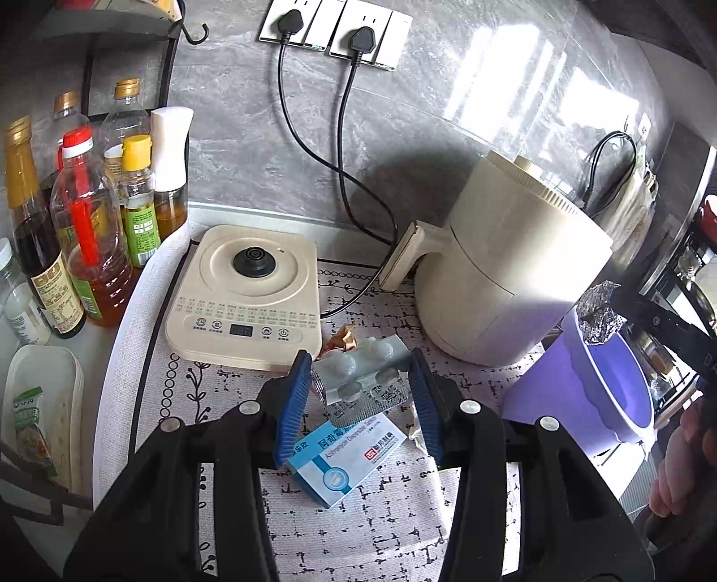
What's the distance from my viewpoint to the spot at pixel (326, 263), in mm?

Depth: 434 mm.

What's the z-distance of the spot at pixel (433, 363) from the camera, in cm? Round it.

Roughly 35 cm.

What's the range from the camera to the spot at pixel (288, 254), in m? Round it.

Estimated at 0.38 m.

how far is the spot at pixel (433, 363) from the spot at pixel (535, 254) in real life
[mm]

Around 192 mm.

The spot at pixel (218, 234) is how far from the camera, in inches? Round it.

14 in from the camera.

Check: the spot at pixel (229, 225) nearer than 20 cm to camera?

nope

